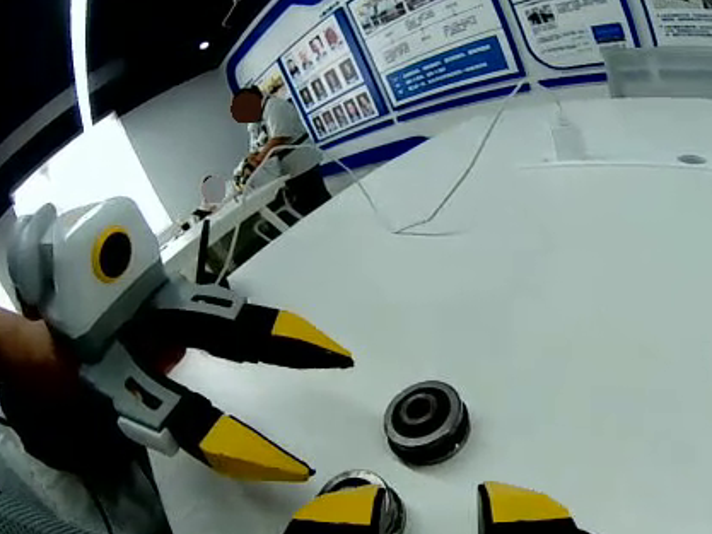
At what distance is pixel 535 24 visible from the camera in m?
1.574

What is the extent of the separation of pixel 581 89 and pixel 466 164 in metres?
1.745

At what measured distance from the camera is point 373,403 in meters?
0.211

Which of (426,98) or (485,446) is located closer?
(485,446)

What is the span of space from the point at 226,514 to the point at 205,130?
4856mm

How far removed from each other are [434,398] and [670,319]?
5.72 inches

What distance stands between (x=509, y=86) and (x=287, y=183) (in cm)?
155.7

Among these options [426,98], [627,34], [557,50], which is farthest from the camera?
[426,98]

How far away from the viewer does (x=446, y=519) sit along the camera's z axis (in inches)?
4.91

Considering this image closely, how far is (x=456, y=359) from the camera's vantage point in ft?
0.689

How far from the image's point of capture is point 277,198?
7.286 ft

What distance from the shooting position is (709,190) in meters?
0.224

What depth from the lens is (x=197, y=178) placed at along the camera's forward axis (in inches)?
167.23

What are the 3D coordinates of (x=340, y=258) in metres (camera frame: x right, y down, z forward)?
(-0.019, -0.011, 0.449)

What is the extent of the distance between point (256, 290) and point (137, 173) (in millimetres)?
4501

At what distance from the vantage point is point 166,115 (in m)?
3.959

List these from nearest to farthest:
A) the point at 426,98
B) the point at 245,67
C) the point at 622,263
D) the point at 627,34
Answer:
1. the point at 622,263
2. the point at 627,34
3. the point at 426,98
4. the point at 245,67

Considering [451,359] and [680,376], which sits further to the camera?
[451,359]

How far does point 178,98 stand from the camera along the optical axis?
13.095ft

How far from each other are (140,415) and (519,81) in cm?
240.8

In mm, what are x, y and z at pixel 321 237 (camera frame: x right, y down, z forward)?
(-54, -46, 568)

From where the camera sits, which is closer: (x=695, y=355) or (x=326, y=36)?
(x=695, y=355)

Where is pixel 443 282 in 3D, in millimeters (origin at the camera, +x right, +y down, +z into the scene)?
(72, 12, 295)
